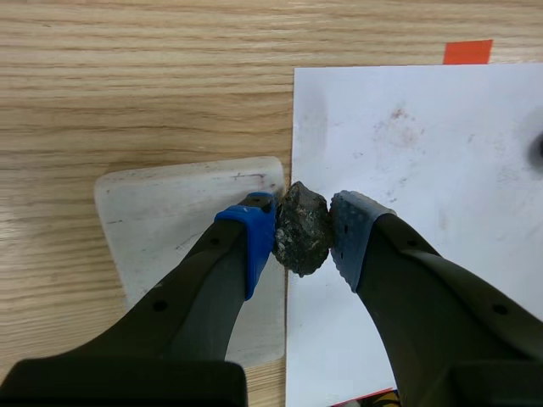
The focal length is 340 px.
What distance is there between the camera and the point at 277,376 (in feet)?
0.61

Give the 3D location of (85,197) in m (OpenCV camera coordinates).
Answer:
(-0.063, -0.004, 0.111)

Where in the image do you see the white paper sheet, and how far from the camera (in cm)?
(441, 153), 13.9 cm

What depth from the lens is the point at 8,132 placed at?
0.10 m

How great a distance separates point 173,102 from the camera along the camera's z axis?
0.339 feet

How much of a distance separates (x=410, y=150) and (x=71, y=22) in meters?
0.12

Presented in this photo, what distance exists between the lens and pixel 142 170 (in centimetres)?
10.9

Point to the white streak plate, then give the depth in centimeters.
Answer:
(170, 220), 11.0 centimeters

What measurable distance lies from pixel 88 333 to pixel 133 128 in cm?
9.1

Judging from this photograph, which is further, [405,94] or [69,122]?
[405,94]

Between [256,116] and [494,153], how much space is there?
109 millimetres

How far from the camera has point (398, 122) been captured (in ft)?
0.41

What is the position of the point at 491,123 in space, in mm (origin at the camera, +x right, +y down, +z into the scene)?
(91, -36, 138)

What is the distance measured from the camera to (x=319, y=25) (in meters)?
0.10

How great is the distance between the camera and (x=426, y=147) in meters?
0.14

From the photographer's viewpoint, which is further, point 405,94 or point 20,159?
point 405,94

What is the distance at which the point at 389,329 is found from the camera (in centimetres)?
10.6

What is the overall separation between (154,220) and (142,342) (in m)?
0.05
